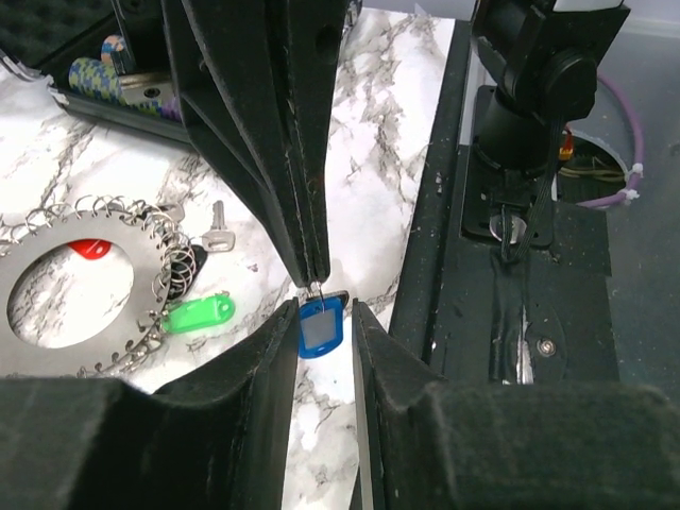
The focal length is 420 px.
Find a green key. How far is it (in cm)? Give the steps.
Position in the image: (199, 315)
Opposite edges: (162, 323), (234, 305)
Size in pixels = sqrt((234 - 162)**2 + (323 - 305)**2) = 74 px
True size ~ 4.9 cm
Depth = focal length * true size / size in pixels = 420 * 4.9 / 74 = 27.8 cm
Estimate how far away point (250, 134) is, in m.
0.119
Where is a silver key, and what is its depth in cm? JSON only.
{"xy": [218, 228], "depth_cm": 33.2}
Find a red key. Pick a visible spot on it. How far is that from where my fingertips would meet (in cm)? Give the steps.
Where the fingertips would meet: pixel (325, 312), depth ~ 14.9 cm
Red key: pixel (90, 249), depth ~ 31.9 cm
Forward = object depth - fingertip depth = 31.9 - 14.9 = 17.0 cm
Right of the fingertips ~ -18.8 cm
Down from the fingertips ~ -2.7 cm
Distance = sqrt(forward**2 + right**2 + down**2) = sqrt(17.0**2 + (-18.8)**2 + (-2.7)**2) = 25.5 cm
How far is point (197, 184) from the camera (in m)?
0.361
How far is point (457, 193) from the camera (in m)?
0.360
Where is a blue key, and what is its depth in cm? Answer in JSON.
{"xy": [321, 327], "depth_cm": 17.2}
